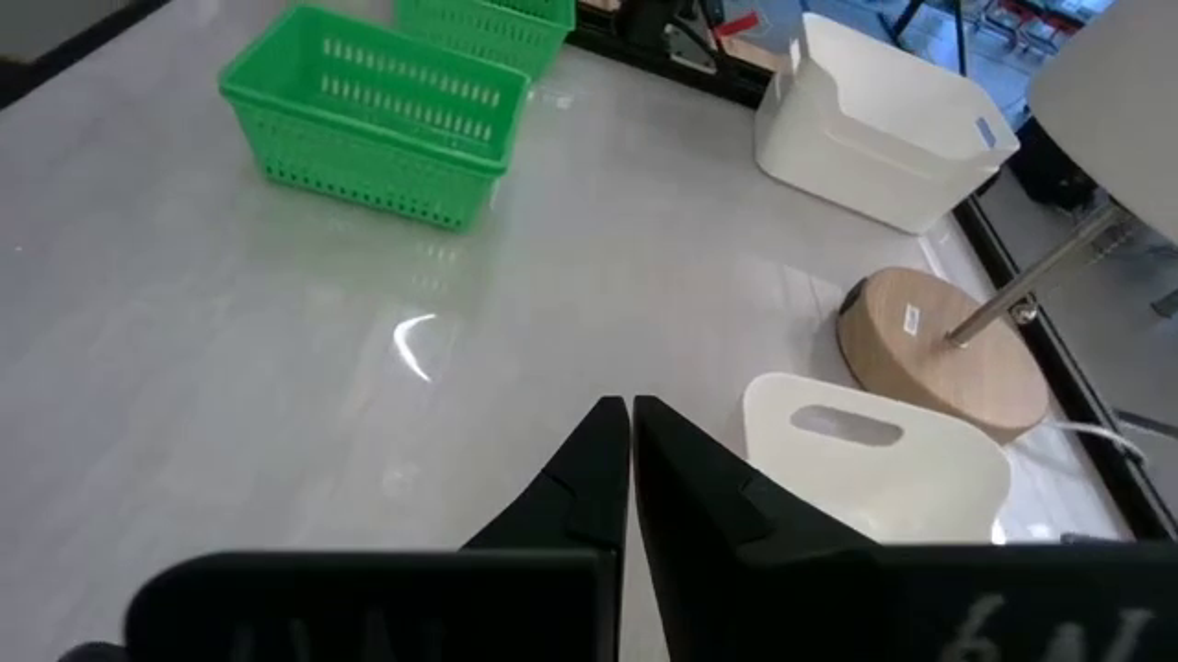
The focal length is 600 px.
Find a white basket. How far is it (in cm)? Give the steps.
Location: (886, 135)
Opposite edges: (771, 84), (985, 178)
Apparent size = sqrt((985 - 771)^2 + (178 - 84)^2) = 234 px
Real size: about 20.1 cm
Distance from the camera = focal length * real size / apparent size = 600 * 20.1 / 234 = 51.5 cm
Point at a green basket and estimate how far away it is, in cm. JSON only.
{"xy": [508, 30], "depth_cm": 48.6}
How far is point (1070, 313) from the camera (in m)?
2.433
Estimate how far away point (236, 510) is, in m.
0.232
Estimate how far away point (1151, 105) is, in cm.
25.6
